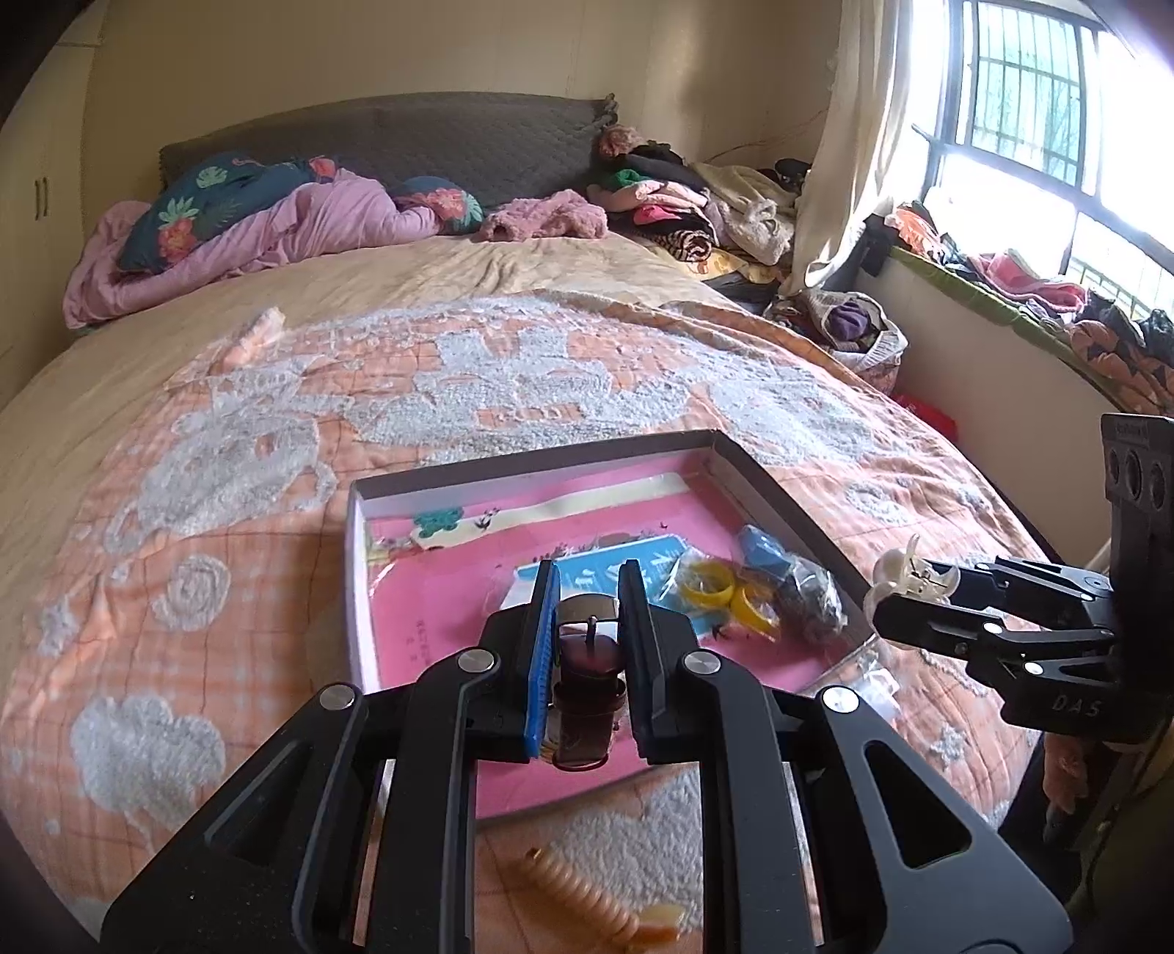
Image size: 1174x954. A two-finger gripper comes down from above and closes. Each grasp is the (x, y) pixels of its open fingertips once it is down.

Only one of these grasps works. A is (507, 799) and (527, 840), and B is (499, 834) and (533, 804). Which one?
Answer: A

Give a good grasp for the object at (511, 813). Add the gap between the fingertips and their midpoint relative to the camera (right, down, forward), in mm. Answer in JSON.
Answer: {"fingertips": [[558, 781], [578, 828]], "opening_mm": 26, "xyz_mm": [-8, 152, 162]}

